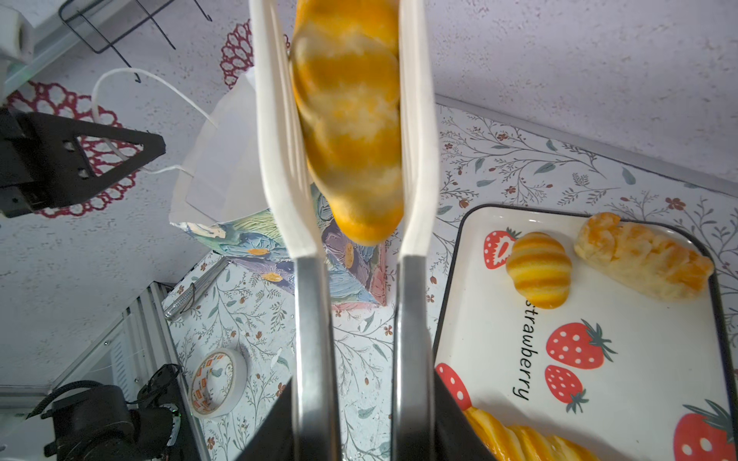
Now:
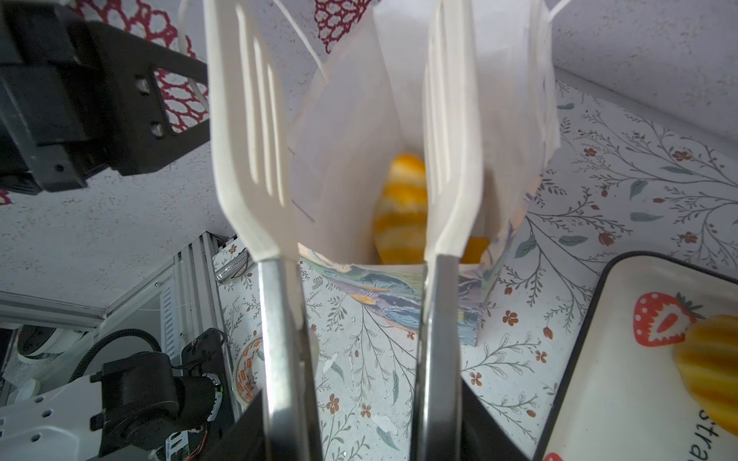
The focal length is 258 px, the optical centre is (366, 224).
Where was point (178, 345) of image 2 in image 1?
[133, 390]
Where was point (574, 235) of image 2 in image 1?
[443, 206]
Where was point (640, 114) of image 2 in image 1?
[477, 114]
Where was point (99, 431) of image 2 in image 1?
[54, 456]
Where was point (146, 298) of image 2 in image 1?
[95, 360]
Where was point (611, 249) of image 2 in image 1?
[467, 210]
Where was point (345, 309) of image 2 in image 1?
[285, 310]
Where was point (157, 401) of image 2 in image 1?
[110, 423]
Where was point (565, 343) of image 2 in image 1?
[445, 284]
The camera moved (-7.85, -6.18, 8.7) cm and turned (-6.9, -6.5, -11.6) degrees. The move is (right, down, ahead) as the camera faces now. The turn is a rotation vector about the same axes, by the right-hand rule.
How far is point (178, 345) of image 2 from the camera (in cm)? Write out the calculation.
Same point in image 1: (133, 390)
Lens distortion: small, but non-square pixels can throw off triangulation
Estimated depth ≈ 46.0 cm
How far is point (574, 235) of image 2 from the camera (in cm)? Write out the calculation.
Same point in image 1: (443, 206)
Lens distortion: small
Without the rotation = (443, 206) rotated by (6.9, 6.5, 11.6) degrees = (483, 193)
Parallax in x = 483 - 574 = -91 px
Pixels from centre = 483 - 366 = 117 px
Depth = (focal length * move right - pixels from centre * move ahead) / parallax = (258 * (-7.85) - 117 * 8.7) / (-91) = (-2025.3 - 1017.9) / (-91) = -3043.2 / (-91) = 33.4 cm
